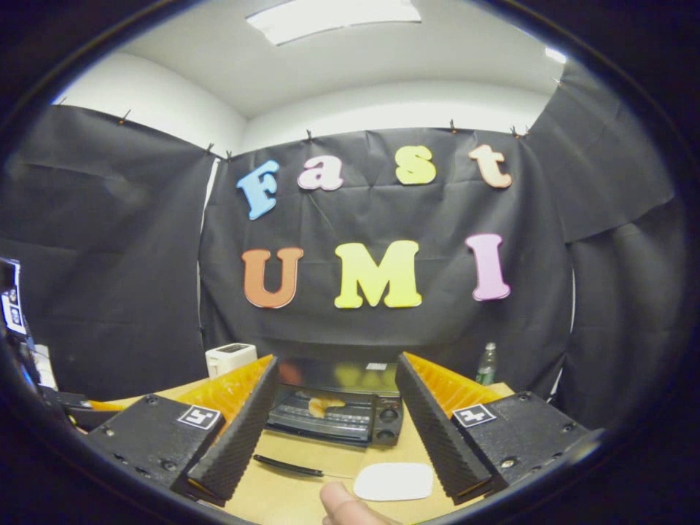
**In this picture, how far from the camera is the point at (299, 231)?**
About 1.095m.

**What depth does the camera see the point at (442, 176) at?**
I'd estimate 1.005m.

**Work out how far the point at (192, 267) is from the camera's viewpoint.**
The depth is 1.056m.

**Give me the depth of the point at (399, 120).**
Around 1.204m.

**Tell me: the point at (480, 220) or the point at (298, 225), which is nearer the camera?**
The point at (480, 220) is nearer the lens.

